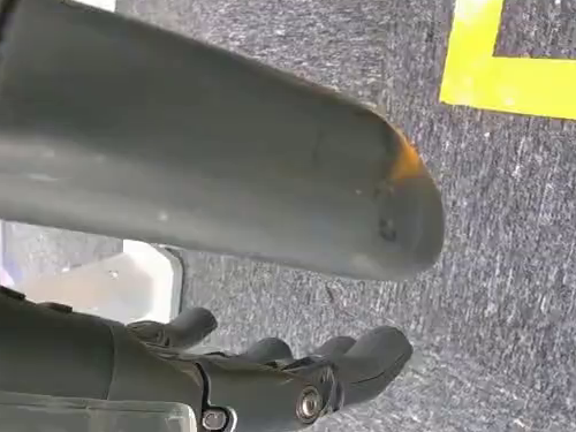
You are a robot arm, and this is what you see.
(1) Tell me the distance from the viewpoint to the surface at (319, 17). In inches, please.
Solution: 31.7 in
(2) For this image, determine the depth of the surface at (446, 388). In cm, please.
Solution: 69.5 cm
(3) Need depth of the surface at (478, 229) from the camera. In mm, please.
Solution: 640 mm
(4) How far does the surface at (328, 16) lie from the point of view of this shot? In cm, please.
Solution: 79.1 cm
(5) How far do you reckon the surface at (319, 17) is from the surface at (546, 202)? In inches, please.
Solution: 17.7 in
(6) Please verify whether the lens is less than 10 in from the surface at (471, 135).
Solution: no
